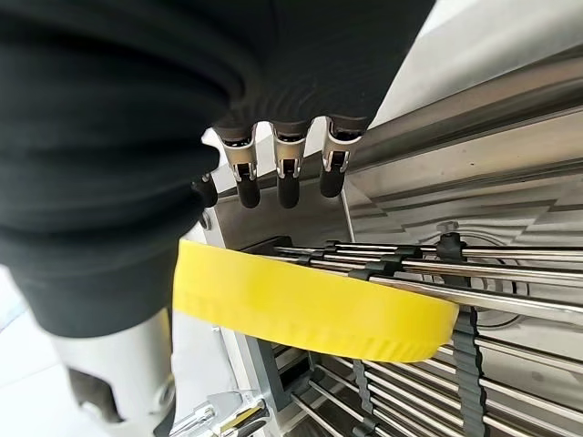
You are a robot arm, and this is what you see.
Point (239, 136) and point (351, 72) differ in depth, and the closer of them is point (351, 72).
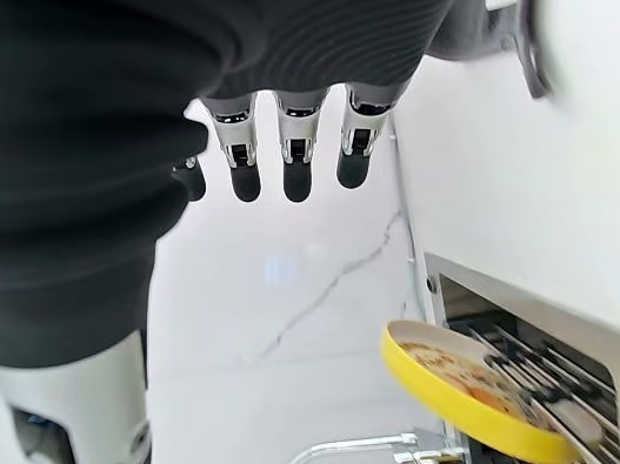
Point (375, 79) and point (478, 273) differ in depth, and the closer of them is point (375, 79).
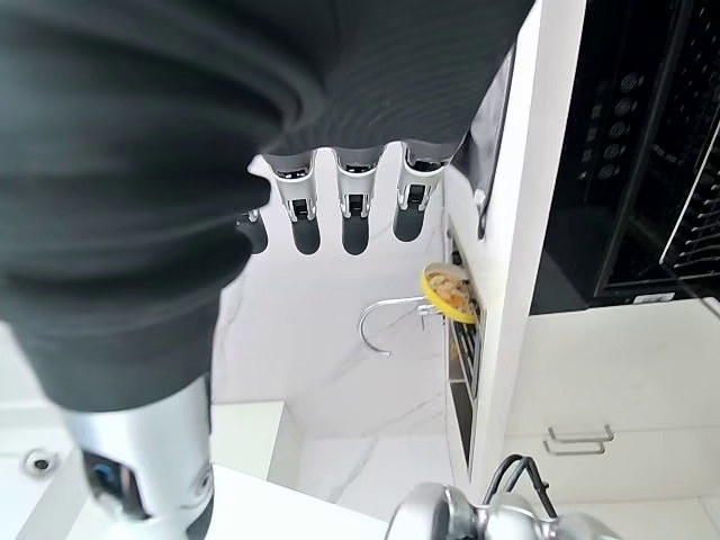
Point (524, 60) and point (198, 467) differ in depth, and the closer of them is point (198, 467).
